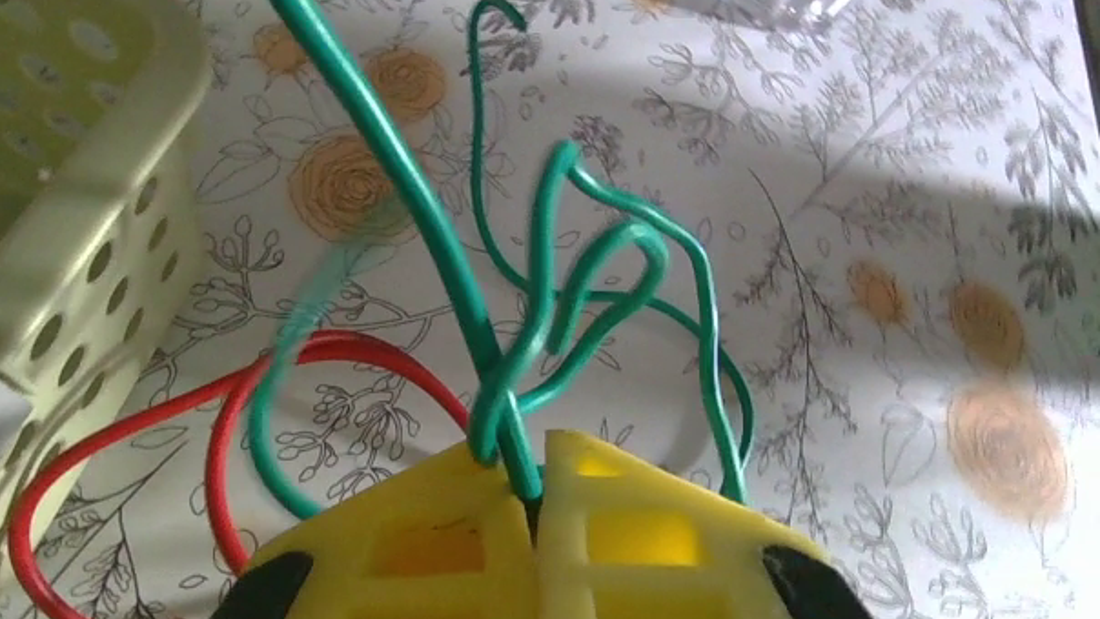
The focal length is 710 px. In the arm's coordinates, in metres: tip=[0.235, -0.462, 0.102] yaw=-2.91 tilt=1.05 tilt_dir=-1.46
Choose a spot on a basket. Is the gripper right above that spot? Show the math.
Basket: at (42, 137)
Going straight down, the gripper lands at: (462, 558)
Gap right in the image ~ -0.103 m
Gap up in the image ~ 0.079 m
Image right, in the arm's axes = (cos(yaw), sin(yaw)) = (cos(-2.91), sin(-2.91)) = (-0.973, -0.230)
Image up, in the arm's axes = (-sin(yaw), cos(yaw)) = (0.230, -0.973)
Move = gap right * image right + gap up * image up = -0.103 * (-0.973, -0.230) + 0.079 * (0.230, -0.973) = (0.118, -0.053) m
Goal = tip + move = (0.235, -0.462) + (0.118, -0.053) = (0.353, -0.515) m
Length of the move = sqrt(0.118**2 + (-0.053)**2) = 0.129 m
Lined up (within 0.02 m)? 0.129 >= 0.02, so no
